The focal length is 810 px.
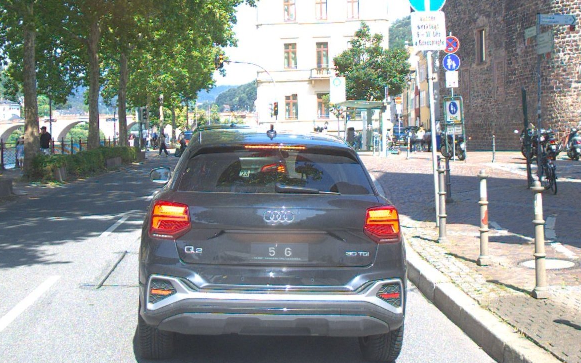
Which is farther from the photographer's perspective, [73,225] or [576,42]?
[576,42]

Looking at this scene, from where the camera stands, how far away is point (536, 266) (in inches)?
316

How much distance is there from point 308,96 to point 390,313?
210 feet

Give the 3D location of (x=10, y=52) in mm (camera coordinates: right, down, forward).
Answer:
(-12908, -5659, 36538)

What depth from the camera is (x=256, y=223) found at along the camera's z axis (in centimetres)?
475

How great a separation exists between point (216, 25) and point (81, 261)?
3468 centimetres

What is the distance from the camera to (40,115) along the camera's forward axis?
1063 inches

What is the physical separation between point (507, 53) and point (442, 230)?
3712cm

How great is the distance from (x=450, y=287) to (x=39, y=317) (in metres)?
3.56

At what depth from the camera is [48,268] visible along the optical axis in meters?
9.04

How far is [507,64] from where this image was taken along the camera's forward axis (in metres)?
45.7

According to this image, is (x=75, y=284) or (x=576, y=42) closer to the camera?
(x=75, y=284)

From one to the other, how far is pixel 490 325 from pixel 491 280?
1.51 metres

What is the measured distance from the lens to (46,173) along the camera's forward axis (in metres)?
26.3

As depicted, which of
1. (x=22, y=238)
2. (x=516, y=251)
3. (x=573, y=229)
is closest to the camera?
(x=516, y=251)

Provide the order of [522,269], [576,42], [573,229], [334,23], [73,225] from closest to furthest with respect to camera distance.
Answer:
1. [522,269]
2. [573,229]
3. [73,225]
4. [576,42]
5. [334,23]

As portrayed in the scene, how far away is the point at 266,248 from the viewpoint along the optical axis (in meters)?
4.98

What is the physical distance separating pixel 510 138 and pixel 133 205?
33.4m

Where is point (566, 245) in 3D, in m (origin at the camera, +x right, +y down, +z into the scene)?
(3.07, 0.67, 9.21)

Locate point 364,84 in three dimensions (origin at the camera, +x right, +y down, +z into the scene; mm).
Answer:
(3973, -4970, 43581)

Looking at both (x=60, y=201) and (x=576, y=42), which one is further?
(x=576, y=42)

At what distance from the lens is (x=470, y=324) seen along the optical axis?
6.45m

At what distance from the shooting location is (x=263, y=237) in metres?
5.03
